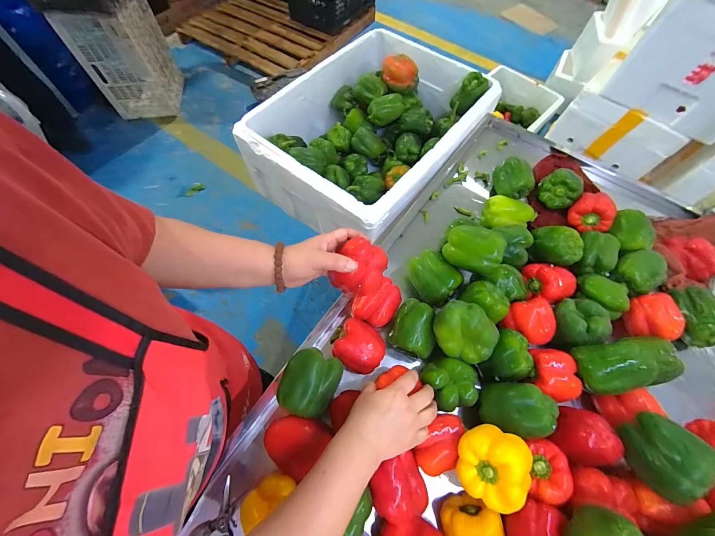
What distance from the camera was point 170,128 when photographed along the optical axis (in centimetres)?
185.2

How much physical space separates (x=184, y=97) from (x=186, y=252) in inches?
83.92

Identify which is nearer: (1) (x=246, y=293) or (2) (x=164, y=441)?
(2) (x=164, y=441)

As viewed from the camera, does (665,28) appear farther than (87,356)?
Yes

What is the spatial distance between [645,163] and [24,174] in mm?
1491

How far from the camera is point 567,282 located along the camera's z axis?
1.806 feet

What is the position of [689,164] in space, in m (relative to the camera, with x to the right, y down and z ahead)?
(1.120, -0.348, 1.013)

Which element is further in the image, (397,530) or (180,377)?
(397,530)

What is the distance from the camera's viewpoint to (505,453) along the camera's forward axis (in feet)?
1.229

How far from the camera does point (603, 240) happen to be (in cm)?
59.3

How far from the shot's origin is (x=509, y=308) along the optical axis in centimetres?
50.3

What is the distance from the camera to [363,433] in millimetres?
358

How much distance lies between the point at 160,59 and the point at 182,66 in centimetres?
38.2

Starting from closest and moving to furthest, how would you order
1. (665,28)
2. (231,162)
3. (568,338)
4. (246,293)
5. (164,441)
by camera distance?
(164,441) < (568,338) < (665,28) < (246,293) < (231,162)

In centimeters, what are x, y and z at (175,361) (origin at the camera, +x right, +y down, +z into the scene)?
(-15.0, 7.7, 24.7)

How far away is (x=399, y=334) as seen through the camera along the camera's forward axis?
49.9 cm

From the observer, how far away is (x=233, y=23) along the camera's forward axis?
2.183m

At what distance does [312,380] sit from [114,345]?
27.1 centimetres

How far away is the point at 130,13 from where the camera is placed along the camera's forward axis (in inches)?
61.32

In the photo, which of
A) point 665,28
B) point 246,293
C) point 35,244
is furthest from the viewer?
point 246,293

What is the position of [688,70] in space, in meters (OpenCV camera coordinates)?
(0.907, -0.541, 0.823)

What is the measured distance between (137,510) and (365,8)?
9.312 feet

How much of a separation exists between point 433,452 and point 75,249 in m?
0.462
